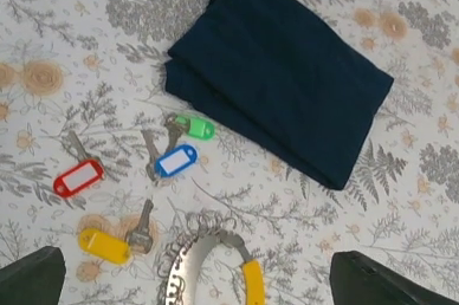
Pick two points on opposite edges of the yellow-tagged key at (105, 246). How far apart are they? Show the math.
Physical span: about 5.0 cm
Opposite edges: (78, 234), (129, 257)
Span in the image = sqrt((129 - 78)^2 + (257 - 234)^2) = 56 px
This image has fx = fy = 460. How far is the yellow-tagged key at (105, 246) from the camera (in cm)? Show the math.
Distance from the camera = focal length * physical span / span in the image = 460 * 5.0 / 56 = 41.1 cm
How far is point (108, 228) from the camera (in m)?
0.424
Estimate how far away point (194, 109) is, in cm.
47.7
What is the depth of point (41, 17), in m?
0.469
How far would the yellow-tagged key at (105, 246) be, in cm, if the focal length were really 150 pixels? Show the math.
Distance from the camera = focal length * physical span / span in the image = 150 * 5.0 / 56 = 13.4 cm
